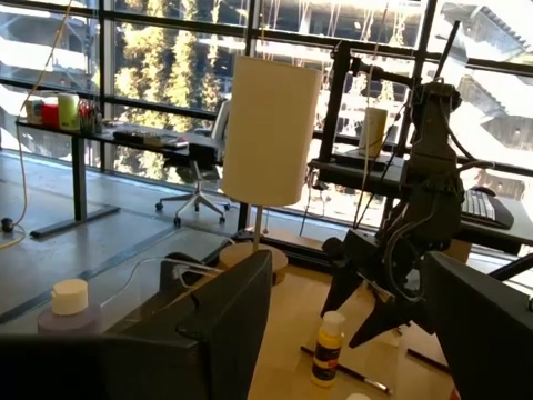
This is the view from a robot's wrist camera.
Move the jaws to point at the white cap seen at (69, 293): how far each way?
Answer: left 22.6 cm; down 12.7 cm
Suppose you drive the end effector forward by 30 cm. Would you still come up short of the white cap seen at (69, 293)?
Answer: no
how much up/down does the arm need to go, in the gripper's frame, to face the yellow bottle straight on
Answer: down 26.3 cm
Still short of the yellow bottle after the jaws advance 70 cm straight ahead?
Answer: no
